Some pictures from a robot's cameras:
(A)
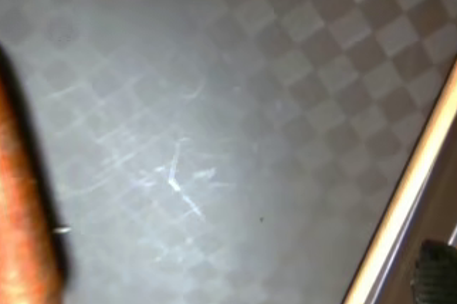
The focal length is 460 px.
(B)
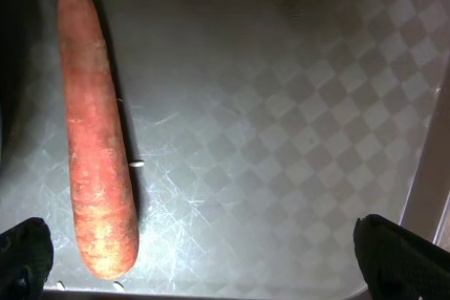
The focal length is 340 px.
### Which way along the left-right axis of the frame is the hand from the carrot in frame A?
right

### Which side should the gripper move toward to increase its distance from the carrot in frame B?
right

